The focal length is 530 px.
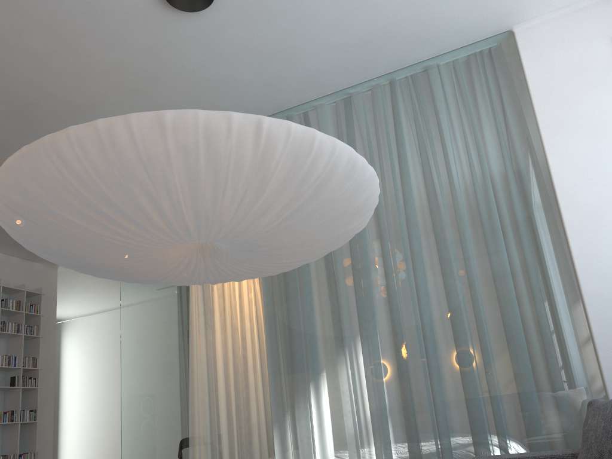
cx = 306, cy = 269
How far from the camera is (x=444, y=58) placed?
3126mm

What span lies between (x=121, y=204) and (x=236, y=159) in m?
0.39

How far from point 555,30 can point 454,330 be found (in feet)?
5.70

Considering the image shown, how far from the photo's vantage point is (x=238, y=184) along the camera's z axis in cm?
161

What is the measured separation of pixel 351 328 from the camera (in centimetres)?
300

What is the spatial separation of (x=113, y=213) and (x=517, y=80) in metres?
2.34

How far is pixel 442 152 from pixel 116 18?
1.85 meters

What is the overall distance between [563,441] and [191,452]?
2089 millimetres

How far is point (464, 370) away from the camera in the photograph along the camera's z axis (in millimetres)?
2704

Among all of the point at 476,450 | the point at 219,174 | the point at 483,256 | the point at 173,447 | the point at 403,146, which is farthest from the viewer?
the point at 173,447

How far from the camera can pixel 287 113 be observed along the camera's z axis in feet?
11.5

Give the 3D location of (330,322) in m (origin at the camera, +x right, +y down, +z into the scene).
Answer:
(0.14, 0.31, 3.06)

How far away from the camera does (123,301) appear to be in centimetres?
374

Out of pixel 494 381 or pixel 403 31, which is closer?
pixel 494 381

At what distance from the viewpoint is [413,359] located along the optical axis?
2.82 metres

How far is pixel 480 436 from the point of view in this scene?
2606mm

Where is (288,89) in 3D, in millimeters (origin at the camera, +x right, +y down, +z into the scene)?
(-107, -1127, 3312)

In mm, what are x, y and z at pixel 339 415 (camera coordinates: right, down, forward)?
(183, 806, 2922)

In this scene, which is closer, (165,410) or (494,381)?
(494,381)

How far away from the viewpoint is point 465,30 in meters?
2.97

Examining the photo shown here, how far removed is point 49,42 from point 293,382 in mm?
2241

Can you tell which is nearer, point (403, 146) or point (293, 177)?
point (293, 177)

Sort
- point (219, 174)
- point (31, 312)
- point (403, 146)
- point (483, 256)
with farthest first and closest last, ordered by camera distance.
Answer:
point (31, 312), point (403, 146), point (483, 256), point (219, 174)
